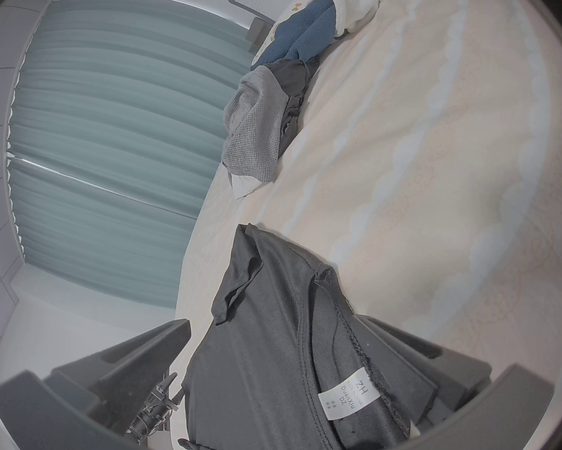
**Which is closer to where the photo was taken from, the point at <323, 373> or the point at <372, 101>?**
point at <323, 373>

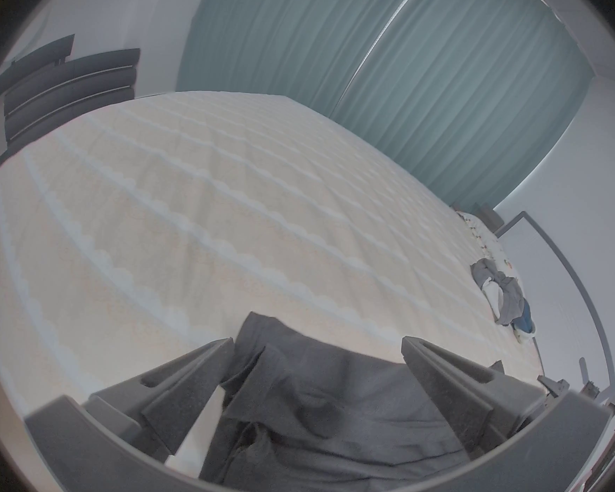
**Which is closer to where the photo was taken from, the point at <286, 396> or the point at <303, 89>?**
point at <286, 396>

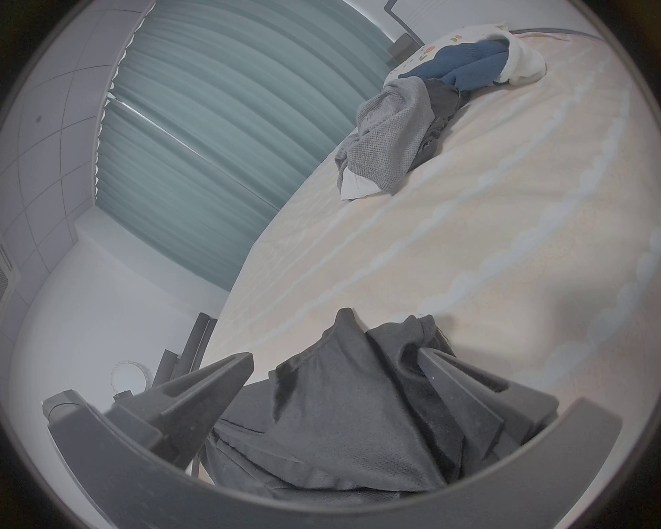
**Which is closer to where the photo was taken from, the point at <431, 321> or the point at <195, 194>?**
point at <431, 321>

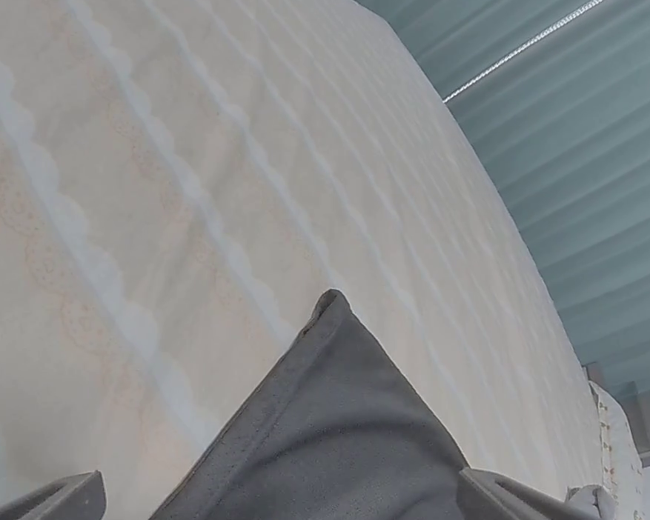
**Which is closer to where the photo was taken from, the point at <55, 353> or the point at <500, 348>?**
point at <55, 353>

